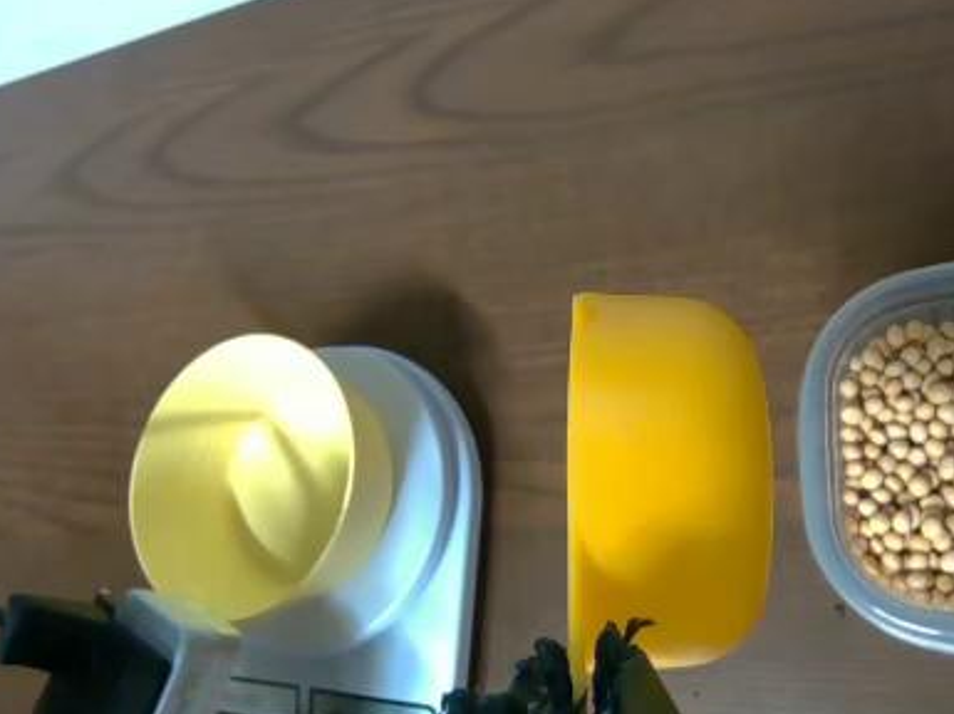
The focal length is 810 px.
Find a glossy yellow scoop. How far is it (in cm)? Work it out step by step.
Location: (670, 420)
Edge pixels: (670, 298), (670, 665)
Span in pixels = 665 − 298 = 367 px
True span ≈ 5.4 cm
Distance = focal length × true span / span in pixels = 810 × 5.4 / 367 = 11.9 cm
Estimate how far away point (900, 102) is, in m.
0.342
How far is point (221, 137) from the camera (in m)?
0.506
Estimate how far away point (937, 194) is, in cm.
32.7
